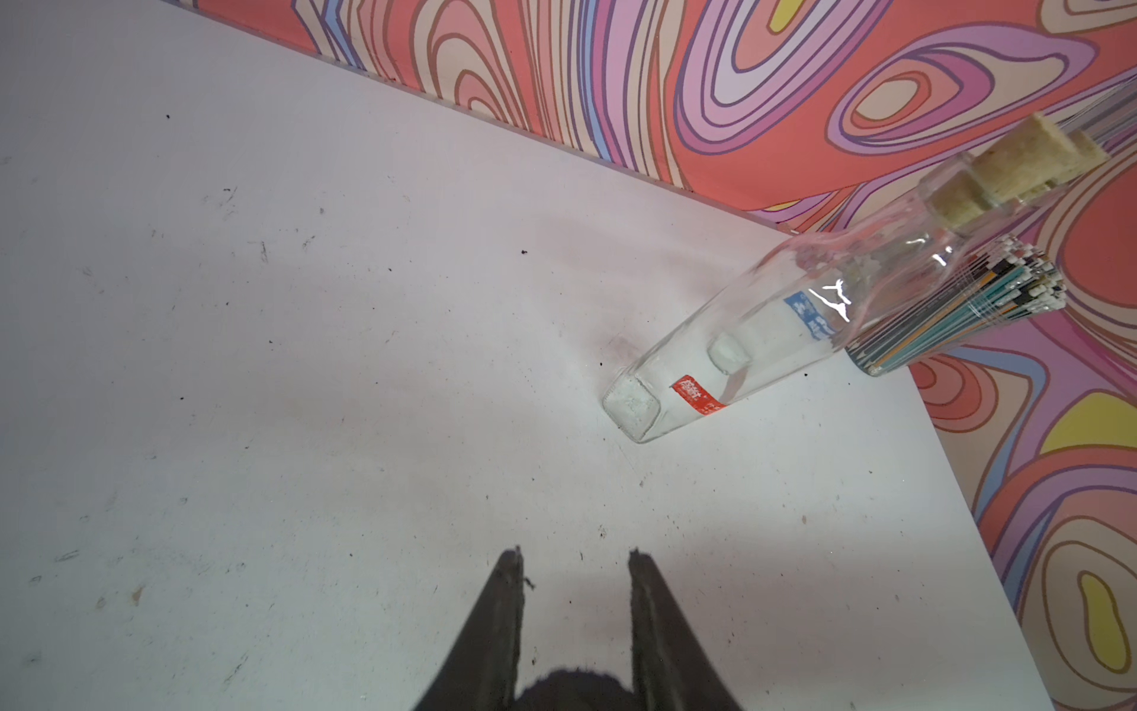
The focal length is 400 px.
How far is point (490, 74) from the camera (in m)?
0.427
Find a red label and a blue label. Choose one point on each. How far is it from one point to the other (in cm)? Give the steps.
Red label: pixel (689, 388), depth: about 26.5 cm
Blue label: pixel (799, 302), depth: about 19.9 cm
Offset across the image: about 5.9 cm
Depth offset = 26.5 - 19.9 = 6.6 cm
Distance = sqrt(offset across the image^2 + depth offset^2) = sqrt(5.9^2 + 6.6^2) = 8.9 cm
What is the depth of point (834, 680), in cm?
33.1
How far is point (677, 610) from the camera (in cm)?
7.3
